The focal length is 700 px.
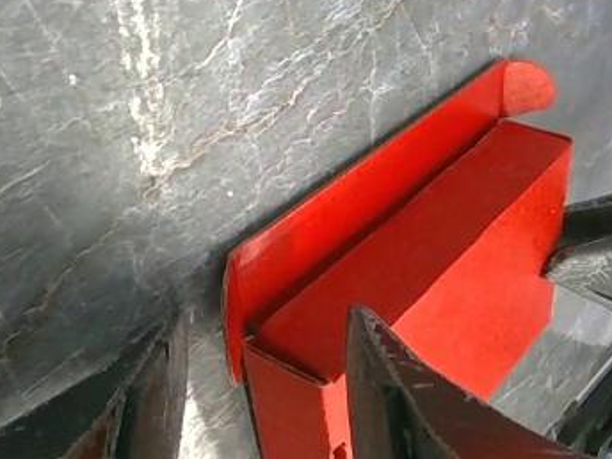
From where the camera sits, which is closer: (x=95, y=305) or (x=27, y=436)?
(x=27, y=436)

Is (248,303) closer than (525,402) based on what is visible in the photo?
Yes

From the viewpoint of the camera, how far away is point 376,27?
0.568 ft

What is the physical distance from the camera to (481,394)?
0.23 m

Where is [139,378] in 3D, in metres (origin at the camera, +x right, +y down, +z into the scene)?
(-0.025, 0.022, 0.103)

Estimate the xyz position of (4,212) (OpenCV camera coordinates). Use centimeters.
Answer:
(-5.0, -0.3, 11.3)

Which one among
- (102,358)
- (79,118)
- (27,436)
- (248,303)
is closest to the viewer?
(27,436)

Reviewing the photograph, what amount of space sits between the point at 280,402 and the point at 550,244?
12.1 cm

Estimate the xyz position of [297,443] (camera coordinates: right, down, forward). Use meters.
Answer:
(-0.002, 0.052, 0.170)

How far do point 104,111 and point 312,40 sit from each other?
0.06m

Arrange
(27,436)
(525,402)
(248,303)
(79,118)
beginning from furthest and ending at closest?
(525,402) → (248,303) → (79,118) → (27,436)

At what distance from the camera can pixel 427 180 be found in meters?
0.21

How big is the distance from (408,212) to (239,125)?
0.07 metres

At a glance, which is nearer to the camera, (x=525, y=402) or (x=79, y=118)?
(x=79, y=118)

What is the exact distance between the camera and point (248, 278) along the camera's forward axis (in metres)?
0.16

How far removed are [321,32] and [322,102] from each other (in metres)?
0.02

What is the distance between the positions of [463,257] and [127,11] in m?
0.11

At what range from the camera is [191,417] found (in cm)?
16.5

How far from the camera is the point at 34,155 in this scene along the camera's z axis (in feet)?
0.37

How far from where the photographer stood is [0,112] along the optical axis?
10.7 cm

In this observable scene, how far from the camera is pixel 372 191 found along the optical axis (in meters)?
0.19

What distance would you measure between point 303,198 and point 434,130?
2.16 inches

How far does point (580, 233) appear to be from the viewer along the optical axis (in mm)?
246
